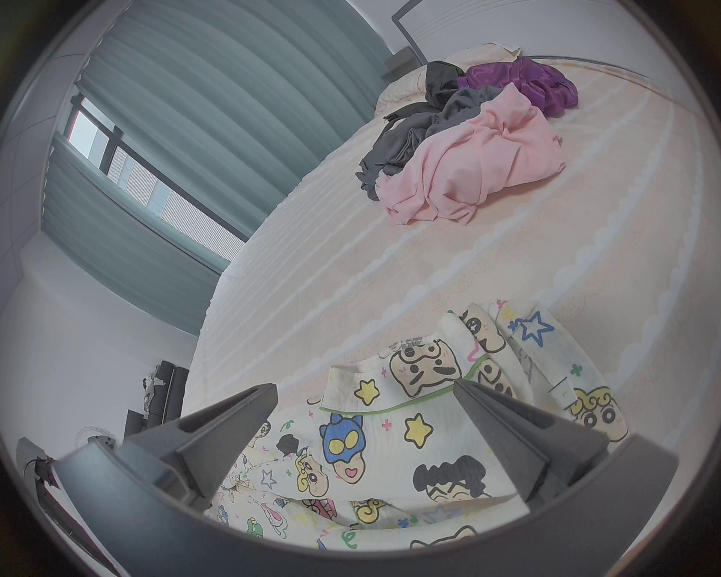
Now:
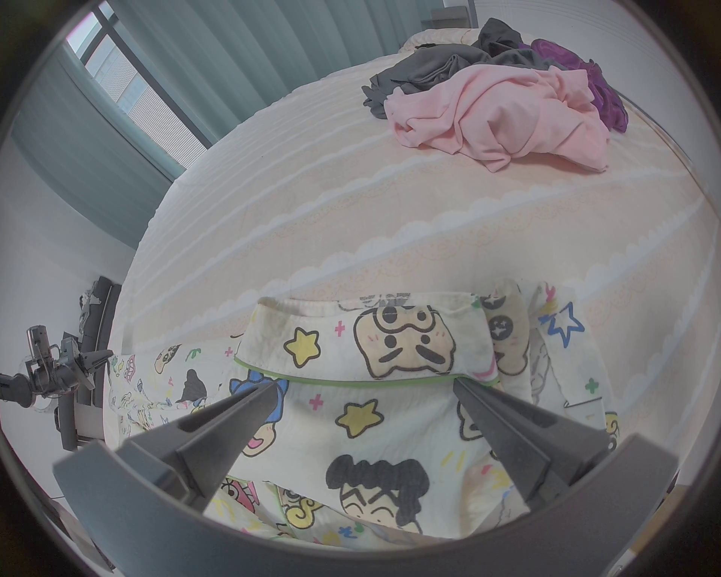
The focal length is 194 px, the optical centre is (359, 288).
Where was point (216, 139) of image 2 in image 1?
[249, 232]
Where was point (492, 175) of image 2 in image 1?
[464, 228]
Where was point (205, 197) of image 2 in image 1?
[258, 289]
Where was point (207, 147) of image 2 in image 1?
[243, 239]
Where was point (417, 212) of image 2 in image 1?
[416, 279]
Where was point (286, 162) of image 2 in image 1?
[317, 254]
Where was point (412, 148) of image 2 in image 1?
[404, 225]
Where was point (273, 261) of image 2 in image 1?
[328, 335]
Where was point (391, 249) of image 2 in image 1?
[403, 311]
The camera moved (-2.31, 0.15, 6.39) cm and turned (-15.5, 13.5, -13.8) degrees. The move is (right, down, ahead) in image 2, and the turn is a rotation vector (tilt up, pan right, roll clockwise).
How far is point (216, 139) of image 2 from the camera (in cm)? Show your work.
Match in image 1: (249, 232)
Lens distortion: too large to triangulate
Estimated depth ≈ 93.1 cm
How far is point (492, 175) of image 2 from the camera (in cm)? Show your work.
Match in image 1: (464, 228)
Lens distortion: too large to triangulate
Estimated depth ≈ 12.7 cm
